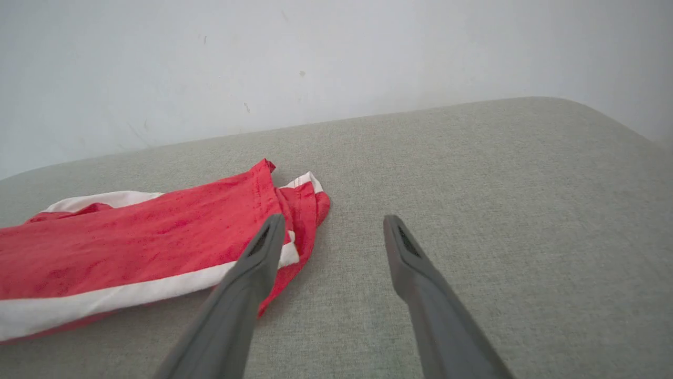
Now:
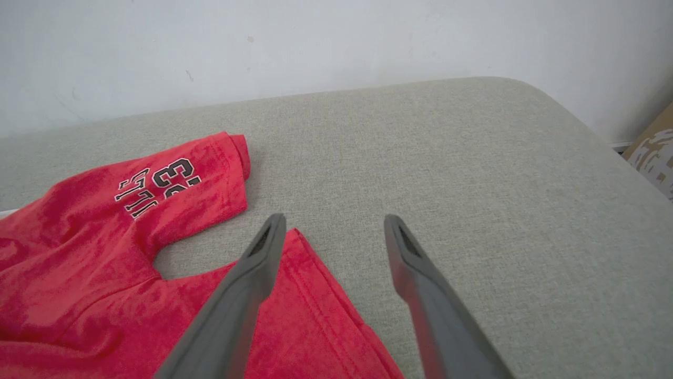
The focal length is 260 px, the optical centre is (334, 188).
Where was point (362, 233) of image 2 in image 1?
[424, 230]
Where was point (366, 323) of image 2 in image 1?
hidden
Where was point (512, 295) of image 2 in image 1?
[595, 290]
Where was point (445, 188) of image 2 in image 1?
[505, 190]
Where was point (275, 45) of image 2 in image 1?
[324, 77]
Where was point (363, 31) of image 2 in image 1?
[404, 61]
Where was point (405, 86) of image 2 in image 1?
[449, 106]
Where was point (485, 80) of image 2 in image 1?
[529, 99]
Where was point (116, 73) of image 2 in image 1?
[184, 105]
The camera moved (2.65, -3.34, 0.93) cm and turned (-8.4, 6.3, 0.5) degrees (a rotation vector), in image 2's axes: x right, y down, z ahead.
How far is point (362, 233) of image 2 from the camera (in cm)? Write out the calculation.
In image 1: (424, 230)
Lens distortion: small
Without the rotation = (424, 230) rotated by (8.4, -6.3, -0.5) degrees = (392, 190)
Disparity in y = 190 − 233 = -43 px
Pixels from centre = 190 − 188 = 2 px
Depth = (focal length × move down − pixels from centre × move ahead) ÷ disparity = (260 × (-3.34) − 2 × 0.93) ÷ (-43) = (-868.4 − 1.86) ÷ (-43) = -870.26 ÷ (-43) = 20.2 cm
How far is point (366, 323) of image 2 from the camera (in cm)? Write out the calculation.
In image 1: hidden, so can't triangulate
Estimated depth ≈ 16.4 cm
